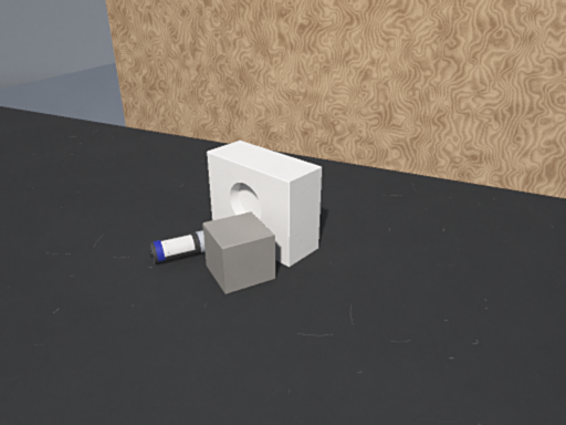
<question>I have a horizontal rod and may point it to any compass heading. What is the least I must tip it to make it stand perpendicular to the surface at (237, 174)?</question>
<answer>About 0°</answer>
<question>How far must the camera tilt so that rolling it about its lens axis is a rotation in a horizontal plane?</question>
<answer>About 62°</answer>
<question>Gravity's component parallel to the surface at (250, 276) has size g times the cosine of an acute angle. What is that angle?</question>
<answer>About 0°</answer>
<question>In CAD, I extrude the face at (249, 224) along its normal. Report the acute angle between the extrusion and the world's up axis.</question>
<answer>About 0°</answer>
